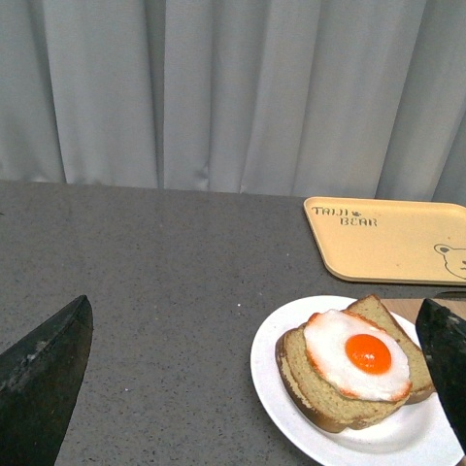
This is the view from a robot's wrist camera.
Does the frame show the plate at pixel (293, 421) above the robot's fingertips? No.
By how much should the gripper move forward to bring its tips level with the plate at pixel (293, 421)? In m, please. About 0.129 metres.
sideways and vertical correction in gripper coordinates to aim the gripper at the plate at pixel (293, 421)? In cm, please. Right 5.7 centimetres, down 23.5 centimetres.
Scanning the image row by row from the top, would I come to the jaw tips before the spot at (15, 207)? No.
